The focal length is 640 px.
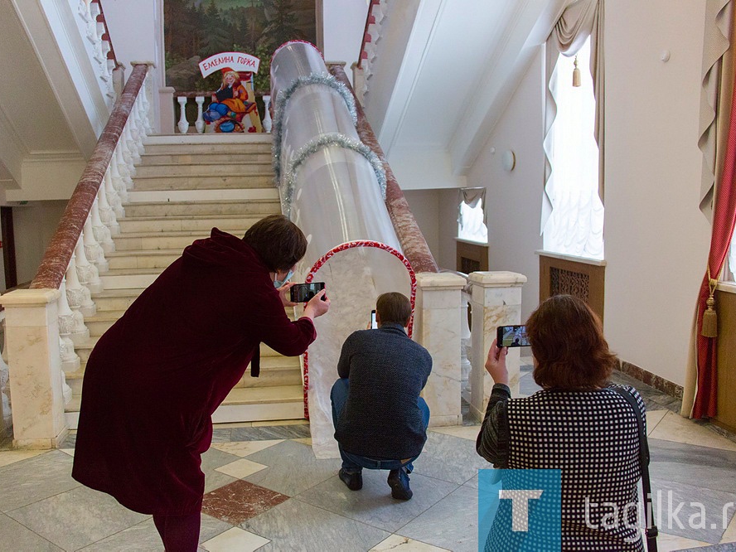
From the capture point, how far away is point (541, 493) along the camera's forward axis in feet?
4.99

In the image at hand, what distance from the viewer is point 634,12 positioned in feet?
16.5

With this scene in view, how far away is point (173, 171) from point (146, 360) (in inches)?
224

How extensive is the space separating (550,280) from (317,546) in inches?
184

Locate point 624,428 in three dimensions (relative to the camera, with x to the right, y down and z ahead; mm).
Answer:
(597, 356, 1503)

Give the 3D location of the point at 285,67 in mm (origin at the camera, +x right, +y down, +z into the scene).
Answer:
(-956, -2414, 7391)

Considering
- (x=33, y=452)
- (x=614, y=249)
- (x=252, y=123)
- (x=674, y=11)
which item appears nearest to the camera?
(x=33, y=452)

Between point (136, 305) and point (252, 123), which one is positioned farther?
point (252, 123)

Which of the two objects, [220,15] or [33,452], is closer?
[33,452]

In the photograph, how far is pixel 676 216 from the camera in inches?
182

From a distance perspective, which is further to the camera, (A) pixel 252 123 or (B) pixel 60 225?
(A) pixel 252 123

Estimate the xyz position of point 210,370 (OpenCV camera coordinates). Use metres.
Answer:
(-0.48, 0.29, 1.92)

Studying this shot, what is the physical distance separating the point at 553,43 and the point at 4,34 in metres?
5.36

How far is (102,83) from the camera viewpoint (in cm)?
752

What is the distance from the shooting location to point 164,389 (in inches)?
73.4

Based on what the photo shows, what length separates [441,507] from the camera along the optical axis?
9.80 ft

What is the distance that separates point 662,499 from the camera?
121 inches

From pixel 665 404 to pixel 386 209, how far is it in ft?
7.94

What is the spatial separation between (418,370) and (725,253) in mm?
2331

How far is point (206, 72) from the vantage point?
10.5 meters

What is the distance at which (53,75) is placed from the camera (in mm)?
6535

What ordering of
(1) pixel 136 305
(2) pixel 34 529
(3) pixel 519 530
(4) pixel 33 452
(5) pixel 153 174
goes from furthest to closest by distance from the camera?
(5) pixel 153 174 > (4) pixel 33 452 > (2) pixel 34 529 > (1) pixel 136 305 > (3) pixel 519 530

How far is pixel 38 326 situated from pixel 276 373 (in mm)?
1594
